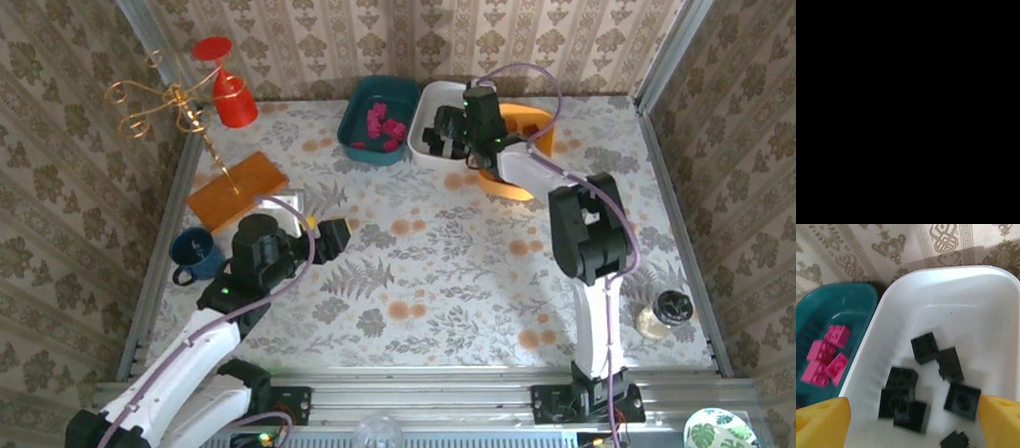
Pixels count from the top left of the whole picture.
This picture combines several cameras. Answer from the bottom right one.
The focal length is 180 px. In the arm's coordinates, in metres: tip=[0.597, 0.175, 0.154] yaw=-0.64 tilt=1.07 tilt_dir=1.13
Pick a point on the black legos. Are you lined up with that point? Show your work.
Black legos: pixel (925, 347)
Where the gripper would land if lowered vertically: (953, 430)
Offset right in the picture ~ -0.020 m
Offset up in the picture ~ 0.094 m
Picture right, in the arm's axes = (cos(yaw), sin(yaw)) = (cos(-0.64), sin(-0.64)) = (0.802, -0.597)
Picture up, in the arm's axes = (-sin(yaw), cos(yaw)) = (0.597, 0.802)
Move = offset right * picture right + offset up * picture up = -0.020 * (0.802, -0.597) + 0.094 * (0.597, 0.802) = (0.040, 0.087) m
New position = tip + move = (0.597, 0.175) + (0.040, 0.087) = (0.637, 0.262) m
Length of the move = sqrt(0.040**2 + 0.087**2) = 0.096 m
Lined up (within 0.02 m)? 0.096 >= 0.02, so no
